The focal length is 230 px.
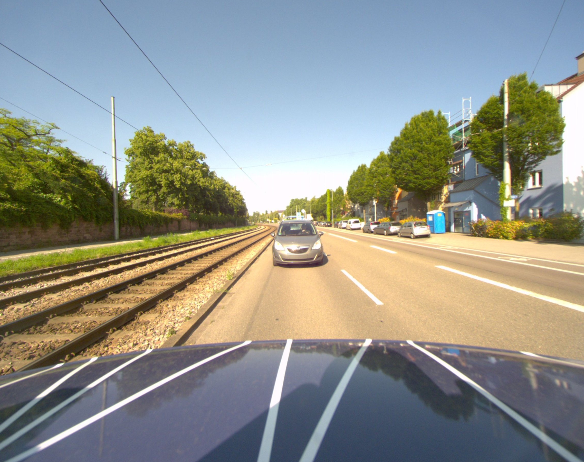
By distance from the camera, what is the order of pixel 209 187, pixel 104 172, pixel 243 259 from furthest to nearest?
1. pixel 209 187
2. pixel 104 172
3. pixel 243 259

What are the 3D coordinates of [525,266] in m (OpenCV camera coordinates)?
(8.11, 1.21, 8.23)

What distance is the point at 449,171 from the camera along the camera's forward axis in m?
24.1

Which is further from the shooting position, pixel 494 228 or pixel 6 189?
pixel 494 228

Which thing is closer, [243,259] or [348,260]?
[348,260]

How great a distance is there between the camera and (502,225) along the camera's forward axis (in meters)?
15.9

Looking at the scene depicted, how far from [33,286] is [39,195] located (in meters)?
12.1

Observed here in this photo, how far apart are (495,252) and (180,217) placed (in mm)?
32555

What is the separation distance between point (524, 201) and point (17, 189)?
115 ft

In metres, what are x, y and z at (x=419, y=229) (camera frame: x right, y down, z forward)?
(10.59, -0.15, 19.62)

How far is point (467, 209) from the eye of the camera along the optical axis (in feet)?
68.4

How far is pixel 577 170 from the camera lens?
15.6 metres

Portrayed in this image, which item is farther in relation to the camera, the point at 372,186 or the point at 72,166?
the point at 372,186

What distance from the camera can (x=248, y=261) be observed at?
990cm

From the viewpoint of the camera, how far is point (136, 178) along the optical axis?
3794 cm

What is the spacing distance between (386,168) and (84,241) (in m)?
36.3

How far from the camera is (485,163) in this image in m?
16.8

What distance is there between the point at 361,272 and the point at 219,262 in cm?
619

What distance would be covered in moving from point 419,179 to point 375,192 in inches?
435

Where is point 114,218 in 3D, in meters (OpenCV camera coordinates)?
(-14.31, -1.03, 18.62)

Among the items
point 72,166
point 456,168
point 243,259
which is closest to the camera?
point 243,259

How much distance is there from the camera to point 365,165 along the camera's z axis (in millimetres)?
47381

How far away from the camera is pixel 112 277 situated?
758 centimetres
